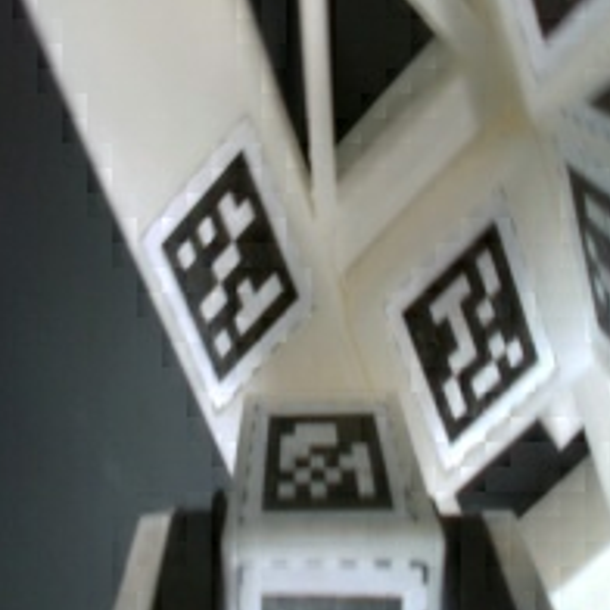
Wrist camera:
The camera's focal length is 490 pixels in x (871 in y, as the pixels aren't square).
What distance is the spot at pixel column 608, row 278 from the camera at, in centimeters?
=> 8.5
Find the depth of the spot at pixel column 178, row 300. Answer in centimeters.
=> 9.9
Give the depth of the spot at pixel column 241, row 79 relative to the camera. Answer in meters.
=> 0.090
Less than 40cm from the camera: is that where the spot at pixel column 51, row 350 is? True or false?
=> true
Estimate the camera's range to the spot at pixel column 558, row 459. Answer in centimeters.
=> 21.4
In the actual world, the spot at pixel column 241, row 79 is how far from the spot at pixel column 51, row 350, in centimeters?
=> 15.4
